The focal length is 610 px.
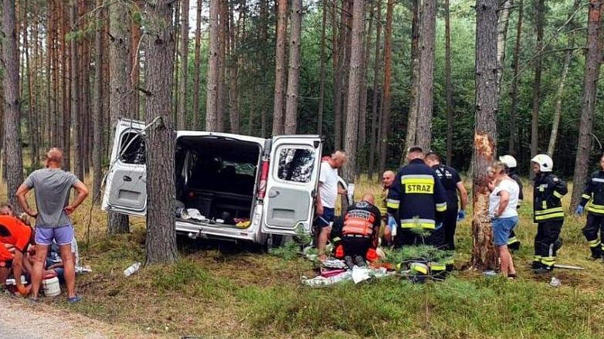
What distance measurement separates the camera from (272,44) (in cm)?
2722

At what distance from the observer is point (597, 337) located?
18.6ft

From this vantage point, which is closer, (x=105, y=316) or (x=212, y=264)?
(x=105, y=316)

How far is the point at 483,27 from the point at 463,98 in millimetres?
27798

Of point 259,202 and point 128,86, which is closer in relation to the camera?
point 259,202

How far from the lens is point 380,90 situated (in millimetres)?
33254

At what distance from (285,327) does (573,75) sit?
2963 cm

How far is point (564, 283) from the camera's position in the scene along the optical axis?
26.9 feet

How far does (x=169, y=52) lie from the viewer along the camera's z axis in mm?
7585

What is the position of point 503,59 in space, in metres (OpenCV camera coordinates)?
(8.94, -4.93, 28.06)

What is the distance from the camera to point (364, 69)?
77.1 feet

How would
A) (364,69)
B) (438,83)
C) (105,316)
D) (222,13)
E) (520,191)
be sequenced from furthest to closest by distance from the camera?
(438,83)
(364,69)
(222,13)
(520,191)
(105,316)

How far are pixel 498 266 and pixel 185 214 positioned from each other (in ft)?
14.8

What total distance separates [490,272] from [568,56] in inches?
928

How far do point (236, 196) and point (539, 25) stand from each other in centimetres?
1744

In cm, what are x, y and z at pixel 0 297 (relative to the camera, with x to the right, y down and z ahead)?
(-324, 138, 638)

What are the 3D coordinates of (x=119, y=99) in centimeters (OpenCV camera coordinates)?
(-329, -126, 1072)

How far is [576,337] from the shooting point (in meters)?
5.65

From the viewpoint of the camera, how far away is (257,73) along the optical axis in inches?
1111

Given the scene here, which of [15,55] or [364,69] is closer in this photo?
[15,55]

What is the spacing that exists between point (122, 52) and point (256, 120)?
24751 millimetres

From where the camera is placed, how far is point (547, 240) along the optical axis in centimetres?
869

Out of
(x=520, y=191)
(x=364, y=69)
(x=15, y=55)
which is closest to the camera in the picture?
(x=520, y=191)
